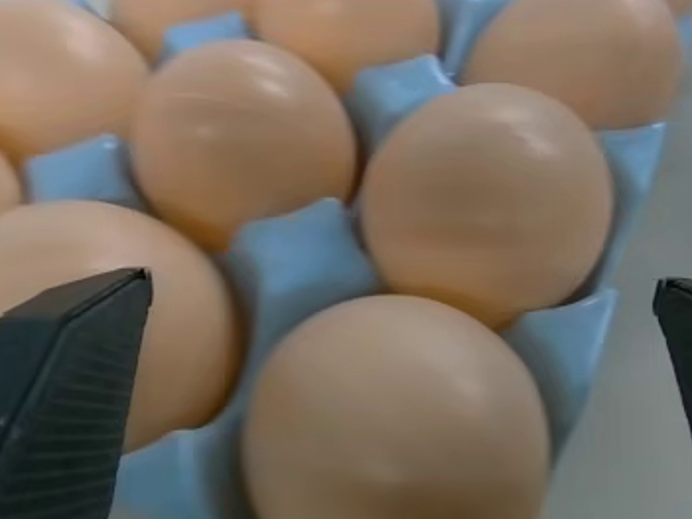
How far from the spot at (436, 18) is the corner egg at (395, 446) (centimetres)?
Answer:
11.2 centimetres
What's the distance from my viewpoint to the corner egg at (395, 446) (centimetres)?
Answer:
9.4 centimetres
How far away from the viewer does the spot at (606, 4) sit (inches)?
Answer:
6.0 inches
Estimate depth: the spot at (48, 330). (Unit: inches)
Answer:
2.9 inches
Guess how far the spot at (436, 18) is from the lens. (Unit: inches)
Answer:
6.9 inches
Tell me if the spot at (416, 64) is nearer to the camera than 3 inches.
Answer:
No
